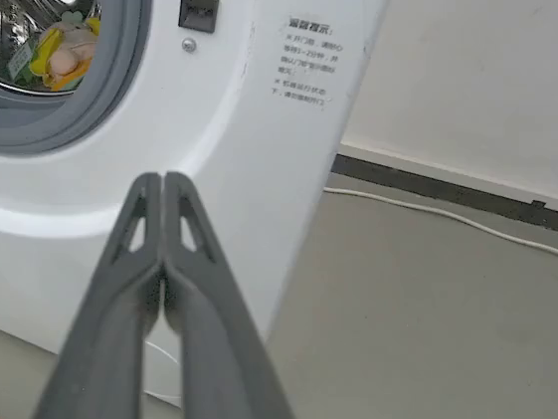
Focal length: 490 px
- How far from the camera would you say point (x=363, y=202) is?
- Approx. 93 cm.
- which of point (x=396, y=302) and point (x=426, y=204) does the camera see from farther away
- Point (x=426, y=204).
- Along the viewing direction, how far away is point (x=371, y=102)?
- Approx. 87 cm.
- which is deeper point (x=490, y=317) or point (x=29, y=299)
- Point (x=490, y=317).
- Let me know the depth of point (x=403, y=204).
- Approx. 94 cm.
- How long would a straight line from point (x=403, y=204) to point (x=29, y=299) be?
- Approx. 66 cm.
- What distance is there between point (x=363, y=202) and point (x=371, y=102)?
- Approx. 18 cm.
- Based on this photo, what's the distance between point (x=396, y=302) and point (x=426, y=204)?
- Approx. 23 cm.
